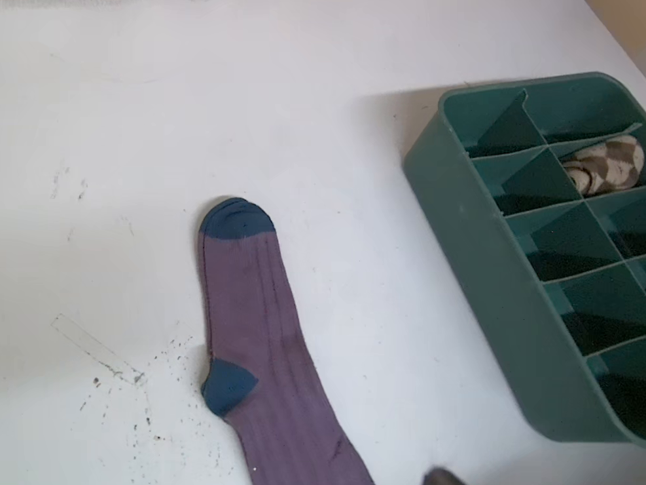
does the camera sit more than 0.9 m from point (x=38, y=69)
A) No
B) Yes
A
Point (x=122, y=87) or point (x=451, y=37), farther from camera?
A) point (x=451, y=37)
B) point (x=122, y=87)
A
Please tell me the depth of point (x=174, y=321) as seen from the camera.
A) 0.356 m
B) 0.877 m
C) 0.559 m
A
